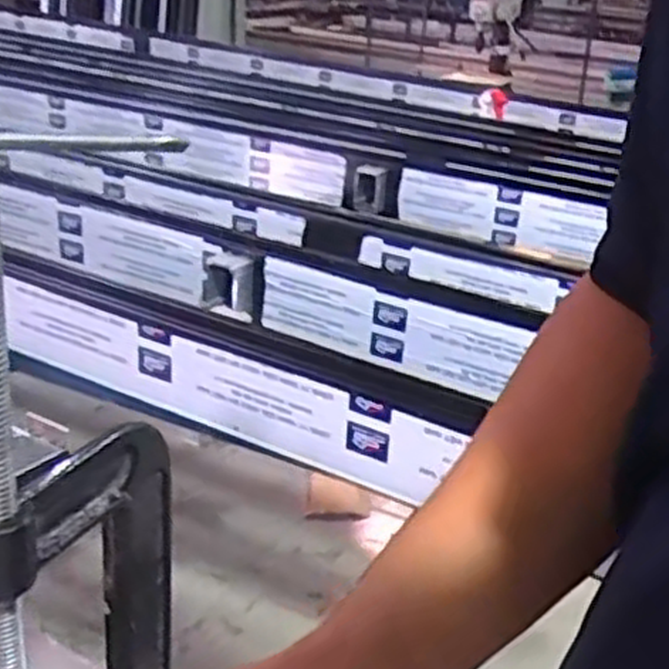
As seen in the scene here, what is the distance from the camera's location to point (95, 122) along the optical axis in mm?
1888

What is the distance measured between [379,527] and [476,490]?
1746mm

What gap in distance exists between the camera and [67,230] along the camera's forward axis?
125.6cm

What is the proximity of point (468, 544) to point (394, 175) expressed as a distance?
1.241m

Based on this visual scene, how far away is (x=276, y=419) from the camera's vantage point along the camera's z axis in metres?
0.844

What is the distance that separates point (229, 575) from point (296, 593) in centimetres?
14.5

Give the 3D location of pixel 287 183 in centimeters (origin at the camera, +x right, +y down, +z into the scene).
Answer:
(-8.8, -28.9, 170.6)

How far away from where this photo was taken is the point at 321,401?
80.2 cm

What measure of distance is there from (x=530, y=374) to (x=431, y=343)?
57.4cm

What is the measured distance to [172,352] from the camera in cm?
88.2

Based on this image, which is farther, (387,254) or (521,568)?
(387,254)

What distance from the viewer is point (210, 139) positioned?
1687mm

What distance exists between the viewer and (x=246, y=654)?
1757 mm

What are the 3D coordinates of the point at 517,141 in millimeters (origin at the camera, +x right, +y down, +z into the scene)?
(377, -397, 1778)

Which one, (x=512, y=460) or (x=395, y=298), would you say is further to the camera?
(x=395, y=298)

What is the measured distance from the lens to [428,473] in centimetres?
76.1

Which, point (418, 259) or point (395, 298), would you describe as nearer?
point (395, 298)

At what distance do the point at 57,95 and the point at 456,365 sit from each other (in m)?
1.310

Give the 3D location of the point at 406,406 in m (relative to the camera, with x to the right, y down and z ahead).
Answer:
(0.063, 0.062, 0.759)

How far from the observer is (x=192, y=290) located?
1167 millimetres

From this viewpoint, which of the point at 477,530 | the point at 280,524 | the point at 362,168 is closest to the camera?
the point at 477,530

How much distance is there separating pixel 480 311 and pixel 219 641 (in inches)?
42.06

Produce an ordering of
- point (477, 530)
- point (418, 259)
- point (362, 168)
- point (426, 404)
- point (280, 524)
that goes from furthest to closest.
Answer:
point (280, 524), point (362, 168), point (418, 259), point (426, 404), point (477, 530)
